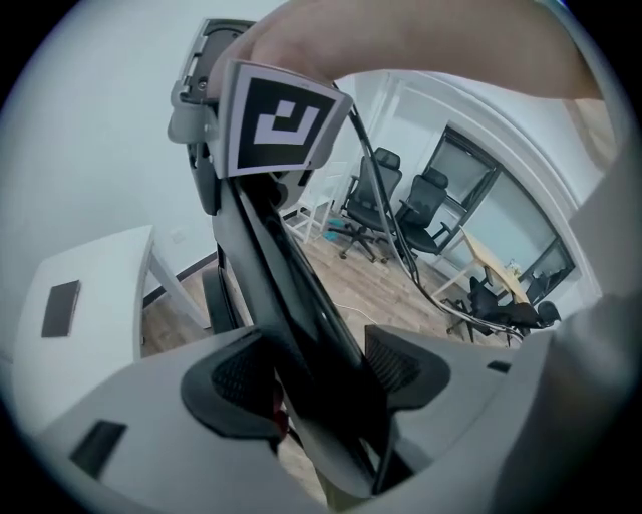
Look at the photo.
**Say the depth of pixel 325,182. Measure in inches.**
46.6

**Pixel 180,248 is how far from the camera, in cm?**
81.0

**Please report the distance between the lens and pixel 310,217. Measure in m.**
1.407

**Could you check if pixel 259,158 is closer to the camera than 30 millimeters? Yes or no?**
no

